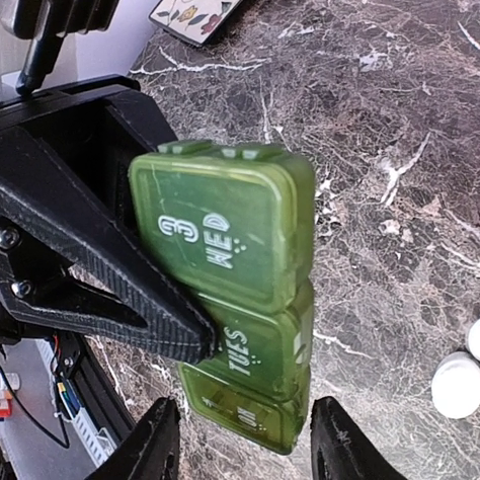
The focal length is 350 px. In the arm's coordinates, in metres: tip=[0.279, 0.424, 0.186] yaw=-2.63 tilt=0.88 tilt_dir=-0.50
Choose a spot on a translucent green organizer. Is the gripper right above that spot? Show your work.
Translucent green organizer: at (225, 214)
Spot straight below the gripper: (245, 414)
Gap right in the picture ≈ 0.022 m (measured parallel to the ground, though from here the point appears left of the landing spot)
Gap up in the picture ≈ 0.046 m
Picture right, in the arm's axes = (cos(yaw), sin(yaw)) = (cos(-2.63), sin(-2.63)) = (-0.872, -0.490)
Picture up, in the arm's axes = (-sin(yaw), cos(yaw)) = (0.490, -0.872)
Move = gap right * picture right + gap up * picture up = 0.022 * (-0.872, -0.490) + 0.046 * (0.490, -0.872) = (0.003, -0.051) m
New position = tip + move = (0.279, 0.424) + (0.003, -0.051) = (0.282, 0.373) m
Distance to move = sqrt(0.003^2 + (-0.051)^2) = 0.051 m
Lined up (within 0.02 m)? 0.051 >= 0.02, so no
